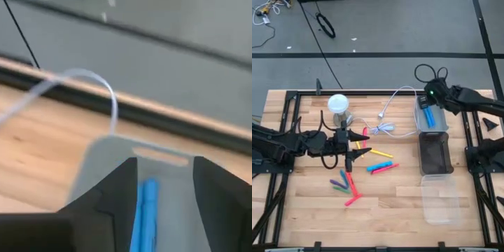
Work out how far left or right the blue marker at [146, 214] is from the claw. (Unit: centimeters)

1.0 centimeters to the left

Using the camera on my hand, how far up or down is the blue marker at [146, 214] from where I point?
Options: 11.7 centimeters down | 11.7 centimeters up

11.7 centimeters down

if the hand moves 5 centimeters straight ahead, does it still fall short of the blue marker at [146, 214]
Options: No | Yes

Yes

